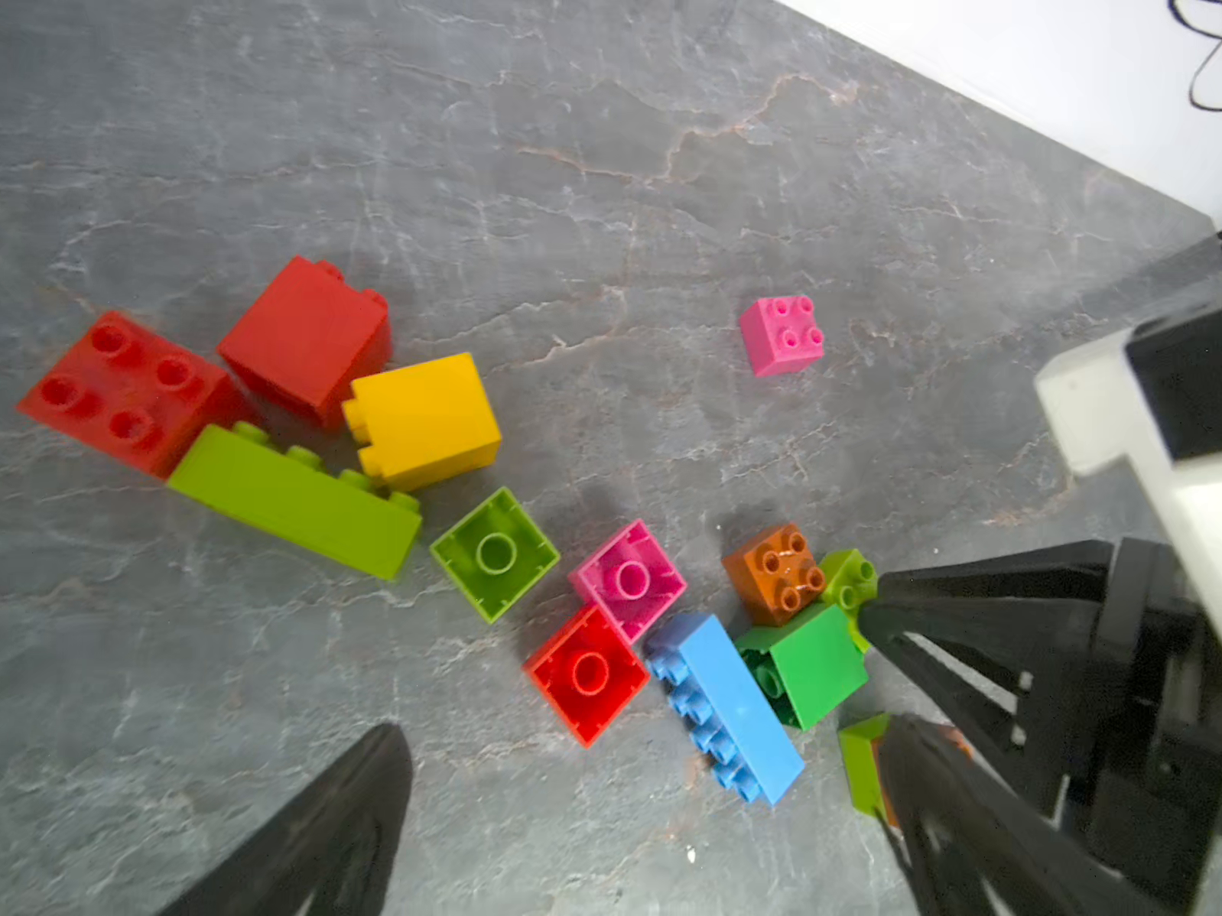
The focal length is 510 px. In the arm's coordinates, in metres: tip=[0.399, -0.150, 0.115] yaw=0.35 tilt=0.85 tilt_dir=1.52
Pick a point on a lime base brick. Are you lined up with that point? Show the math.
Lime base brick: pixel (494, 554)
Going straight down, the gripper lands at: (523, 691)
Error right in the picture ~ -0.017 m
Error up in the picture ~ 0.044 m
Picture right, in the arm's axes = (cos(yaw), sin(yaw)) = (cos(0.35), sin(0.35)) = (0.939, 0.343)
Picture up, in the arm's axes = (-sin(yaw), cos(yaw)) = (-0.343, 0.939)
Move = error right * picture right + error up * picture up = -0.017 * (0.939, 0.343) + 0.044 * (-0.343, 0.939) = (-0.031, 0.035) m
Goal = tip + move = (0.399, -0.150) + (-0.031, 0.035) = (0.368, -0.115) m
Length of the move = sqrt((-0.031)**2 + 0.035**2) = 0.047 m
Lined up (within 0.02 m)? 0.047 >= 0.02, so no
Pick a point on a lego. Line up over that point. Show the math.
Lego: pixel (132, 394)
Going straight down, the gripper lands at: (523, 691)
Error right in the picture ~ -0.116 m
Error up in the picture ~ 0.078 m
Picture right, in the arm's axes = (cos(yaw), sin(yaw)) = (cos(0.35), sin(0.35)) = (0.939, 0.343)
Picture up, in the arm's axes = (-sin(yaw), cos(yaw)) = (-0.343, 0.939)
Move = error right * picture right + error up * picture up = -0.116 * (0.939, 0.343) + 0.078 * (-0.343, 0.939) = (-0.136, 0.033) m
Goal = tip + move = (0.399, -0.150) + (-0.136, 0.033) = (0.263, -0.117) m
Length of the move = sqrt((-0.136)**2 + 0.033**2) = 0.140 m
Already lined up (within 0.02 m)? 0.140 >= 0.02, so no
